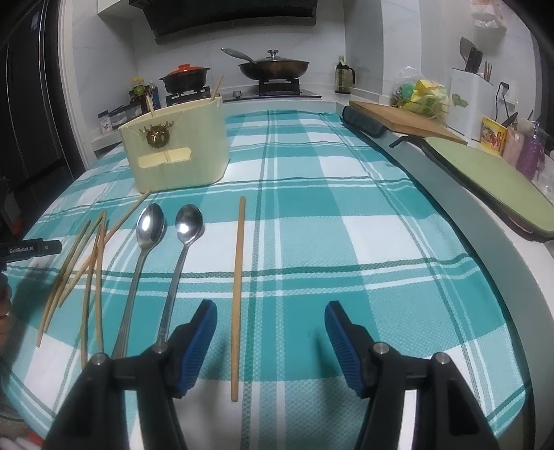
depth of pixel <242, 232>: 240 mm
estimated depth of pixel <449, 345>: 120 mm
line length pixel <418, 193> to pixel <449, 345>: 240 mm
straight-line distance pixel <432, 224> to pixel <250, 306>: 244 mm
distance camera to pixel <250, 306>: 168 mm
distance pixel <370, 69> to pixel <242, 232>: 1019 mm
